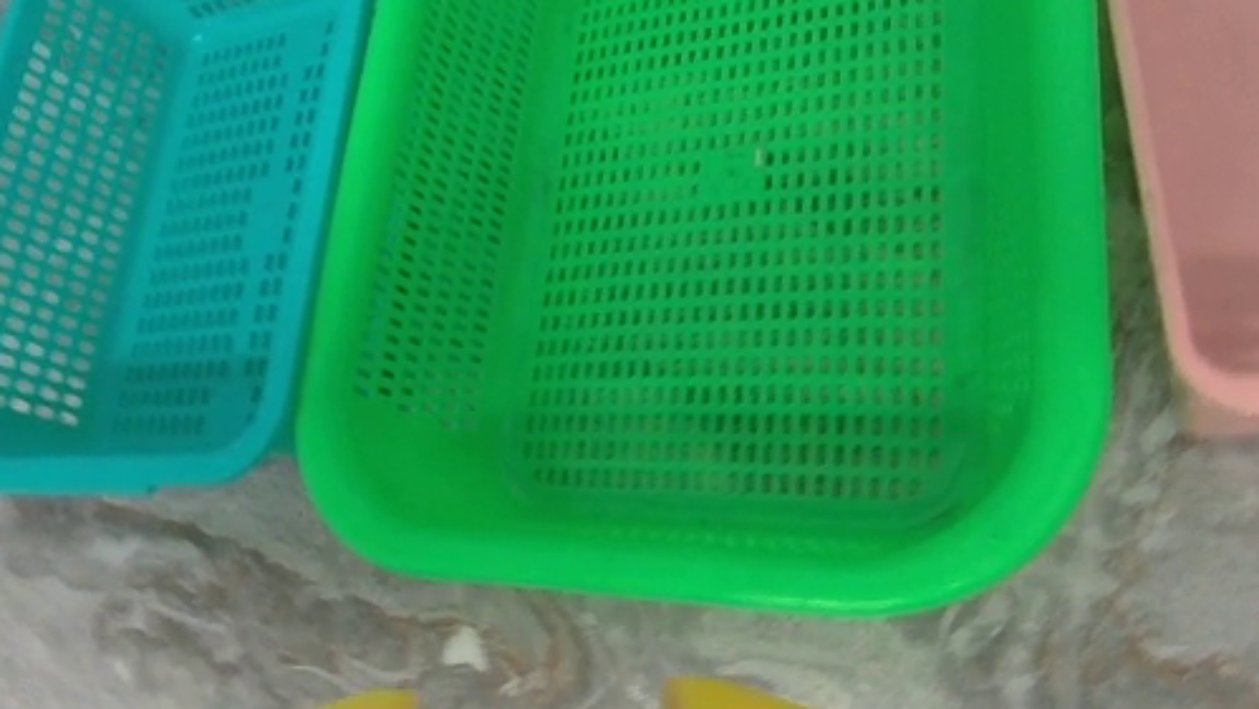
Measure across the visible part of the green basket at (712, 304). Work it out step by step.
Real span ≈ 26.2 cm
Edge pixels: (344, 181), (1098, 181)
Span in pixels = 1098 - 344 = 754 px
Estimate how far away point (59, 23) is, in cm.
56.9
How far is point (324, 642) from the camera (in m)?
0.45
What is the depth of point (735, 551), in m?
0.29
